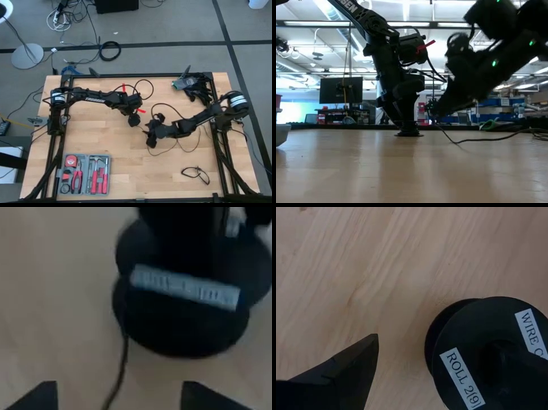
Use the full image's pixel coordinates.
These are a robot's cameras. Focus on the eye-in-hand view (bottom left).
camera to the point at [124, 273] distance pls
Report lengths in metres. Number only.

0.170

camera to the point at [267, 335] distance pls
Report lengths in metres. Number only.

0.189

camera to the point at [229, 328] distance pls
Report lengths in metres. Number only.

0.172

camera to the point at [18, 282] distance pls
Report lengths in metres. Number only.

0.195

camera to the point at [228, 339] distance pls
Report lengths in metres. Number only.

0.176

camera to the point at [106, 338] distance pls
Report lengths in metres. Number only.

0.179

